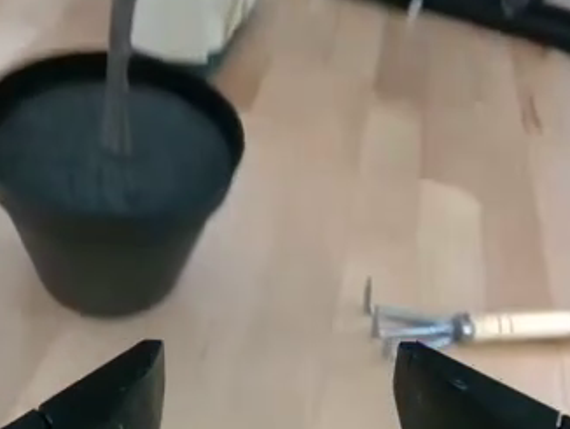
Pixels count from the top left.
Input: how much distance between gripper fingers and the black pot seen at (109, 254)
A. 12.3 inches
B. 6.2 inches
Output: B. 6.2 inches
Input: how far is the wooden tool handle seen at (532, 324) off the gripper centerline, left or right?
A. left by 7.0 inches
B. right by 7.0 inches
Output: B. right by 7.0 inches
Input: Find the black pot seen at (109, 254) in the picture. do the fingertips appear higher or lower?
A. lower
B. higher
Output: A. lower
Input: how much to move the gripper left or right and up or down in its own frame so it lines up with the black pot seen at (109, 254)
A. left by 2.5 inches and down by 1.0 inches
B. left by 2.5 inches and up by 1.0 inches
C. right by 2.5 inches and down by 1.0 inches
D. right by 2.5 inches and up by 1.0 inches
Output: A. left by 2.5 inches and down by 1.0 inches
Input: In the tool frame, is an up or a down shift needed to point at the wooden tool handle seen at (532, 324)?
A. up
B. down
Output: B. down
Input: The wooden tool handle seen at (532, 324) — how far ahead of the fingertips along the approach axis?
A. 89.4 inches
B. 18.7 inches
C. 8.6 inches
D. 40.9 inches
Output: C. 8.6 inches
